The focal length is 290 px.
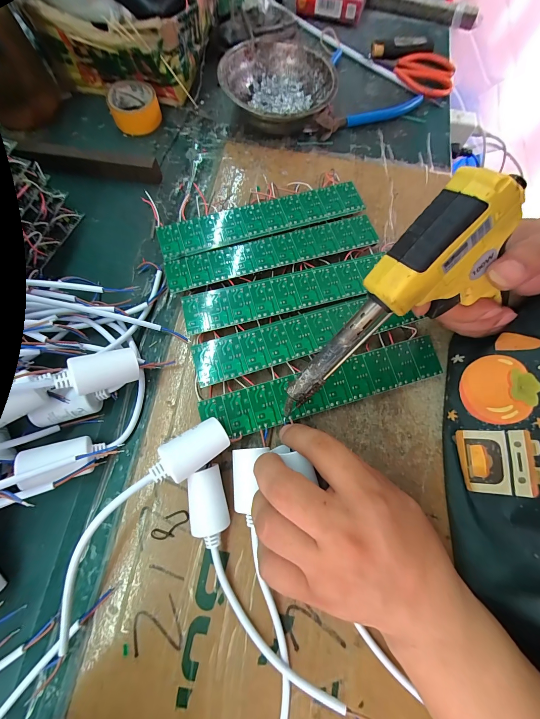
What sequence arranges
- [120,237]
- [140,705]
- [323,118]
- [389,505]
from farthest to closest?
[323,118] > [120,237] > [140,705] > [389,505]

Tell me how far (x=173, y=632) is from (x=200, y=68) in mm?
564

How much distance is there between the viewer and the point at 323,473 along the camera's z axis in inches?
6.74

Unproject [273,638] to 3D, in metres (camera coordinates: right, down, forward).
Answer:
(0.002, 0.192, 0.197)

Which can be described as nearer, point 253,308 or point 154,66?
point 253,308

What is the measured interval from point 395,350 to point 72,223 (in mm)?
341

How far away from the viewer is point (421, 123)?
350 millimetres

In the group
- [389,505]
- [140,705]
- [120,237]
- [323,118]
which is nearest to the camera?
[389,505]

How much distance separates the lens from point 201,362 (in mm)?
237

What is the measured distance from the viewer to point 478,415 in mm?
215

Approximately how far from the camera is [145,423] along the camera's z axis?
0.240 metres

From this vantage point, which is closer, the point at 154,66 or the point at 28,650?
the point at 28,650

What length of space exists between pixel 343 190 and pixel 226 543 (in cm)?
33.8

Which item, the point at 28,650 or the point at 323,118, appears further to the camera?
the point at 323,118

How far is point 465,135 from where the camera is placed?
0.437 metres

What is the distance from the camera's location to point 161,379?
24.8 cm

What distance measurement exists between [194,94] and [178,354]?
340 mm

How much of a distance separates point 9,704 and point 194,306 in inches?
11.72

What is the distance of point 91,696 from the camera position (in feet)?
0.612

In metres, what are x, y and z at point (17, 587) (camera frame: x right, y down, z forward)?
(-0.181, 0.164, 0.205)

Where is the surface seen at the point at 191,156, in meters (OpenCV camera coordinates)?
(-0.088, -0.229, 0.322)

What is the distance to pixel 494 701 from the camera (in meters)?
0.142

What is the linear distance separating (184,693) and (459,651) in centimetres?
17.4
